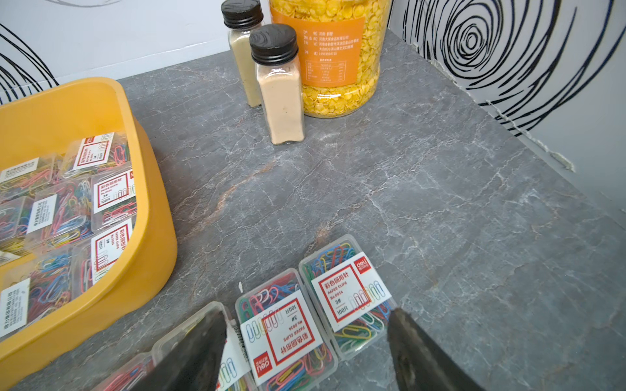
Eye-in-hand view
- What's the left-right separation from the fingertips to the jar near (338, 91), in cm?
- 3 cm to the right
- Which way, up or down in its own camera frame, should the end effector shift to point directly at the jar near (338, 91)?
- up
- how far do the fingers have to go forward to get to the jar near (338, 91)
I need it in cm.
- 21 cm
